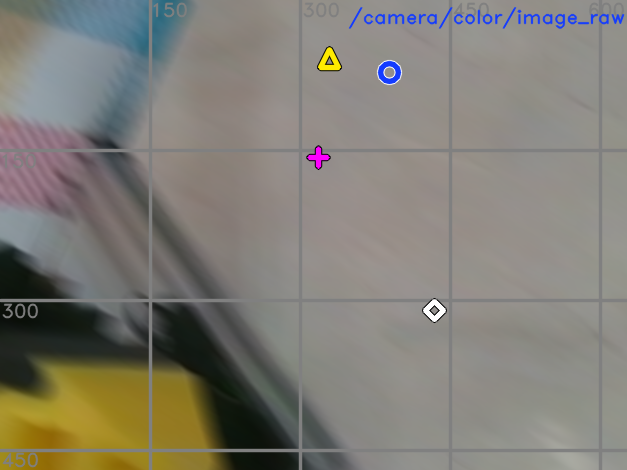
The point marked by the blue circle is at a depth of 44.3 centimeters.
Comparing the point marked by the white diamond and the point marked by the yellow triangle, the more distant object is the point marked by the yellow triangle.
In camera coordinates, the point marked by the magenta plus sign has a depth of 47.7 centimeters.
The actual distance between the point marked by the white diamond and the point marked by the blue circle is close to 14.2 centimeters.
